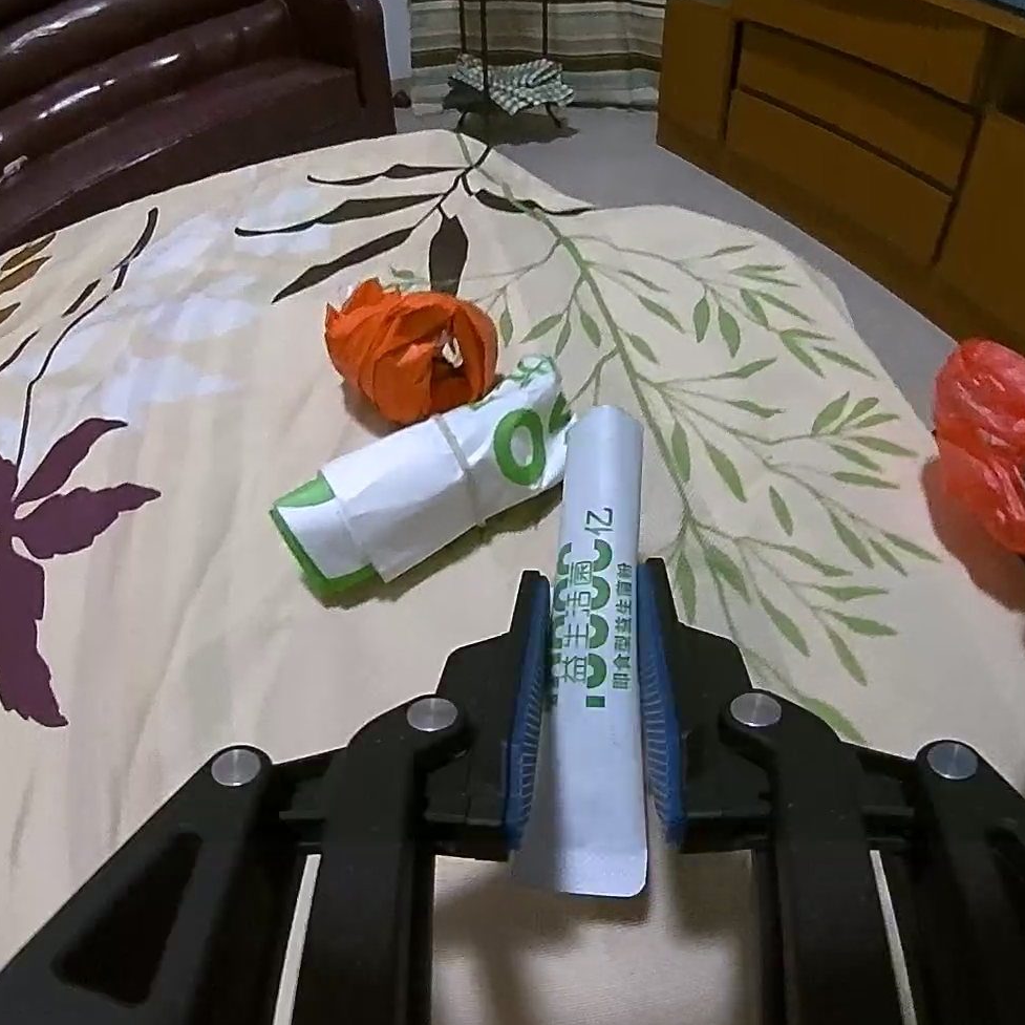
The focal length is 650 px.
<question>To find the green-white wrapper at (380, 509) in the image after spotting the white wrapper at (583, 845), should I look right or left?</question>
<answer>left</answer>
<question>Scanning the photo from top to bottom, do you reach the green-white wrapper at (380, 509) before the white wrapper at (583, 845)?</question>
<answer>yes</answer>
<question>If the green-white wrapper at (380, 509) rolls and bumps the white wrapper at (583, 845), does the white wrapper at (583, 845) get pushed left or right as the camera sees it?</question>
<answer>right</answer>
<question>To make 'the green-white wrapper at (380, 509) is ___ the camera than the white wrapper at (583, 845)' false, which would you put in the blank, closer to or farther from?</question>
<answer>closer to</answer>
